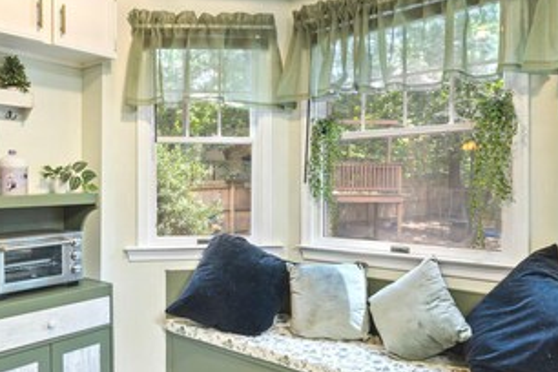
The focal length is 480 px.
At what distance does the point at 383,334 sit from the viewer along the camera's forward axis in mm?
2203

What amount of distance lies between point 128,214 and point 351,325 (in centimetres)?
130

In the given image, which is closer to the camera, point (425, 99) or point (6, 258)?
point (6, 258)

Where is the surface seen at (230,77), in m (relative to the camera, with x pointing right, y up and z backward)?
(-0.28, 0.60, -2.67)

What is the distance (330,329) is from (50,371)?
51.1 inches

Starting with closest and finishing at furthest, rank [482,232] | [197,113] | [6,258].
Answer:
[6,258], [482,232], [197,113]

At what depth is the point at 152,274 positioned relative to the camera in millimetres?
2607

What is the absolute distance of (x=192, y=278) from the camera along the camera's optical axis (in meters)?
2.51

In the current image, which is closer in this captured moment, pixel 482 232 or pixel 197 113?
pixel 482 232

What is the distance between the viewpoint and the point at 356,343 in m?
2.31

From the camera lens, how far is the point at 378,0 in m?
2.42

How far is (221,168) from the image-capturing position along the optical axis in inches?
110

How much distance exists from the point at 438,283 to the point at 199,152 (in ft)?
4.67

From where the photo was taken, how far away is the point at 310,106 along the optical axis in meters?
2.74

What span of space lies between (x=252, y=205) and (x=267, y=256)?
0.36 meters

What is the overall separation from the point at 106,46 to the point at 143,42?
10.0 inches

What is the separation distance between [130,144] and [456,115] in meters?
1.67

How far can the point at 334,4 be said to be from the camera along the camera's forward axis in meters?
2.55

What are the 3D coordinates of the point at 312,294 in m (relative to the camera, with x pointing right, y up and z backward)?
(0.15, -0.53, -2.39)

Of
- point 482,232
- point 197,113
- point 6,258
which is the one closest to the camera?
point 6,258

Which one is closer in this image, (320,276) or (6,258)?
(6,258)

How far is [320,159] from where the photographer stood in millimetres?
2693

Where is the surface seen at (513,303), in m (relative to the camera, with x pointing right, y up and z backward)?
(0.87, -0.44, -1.93)
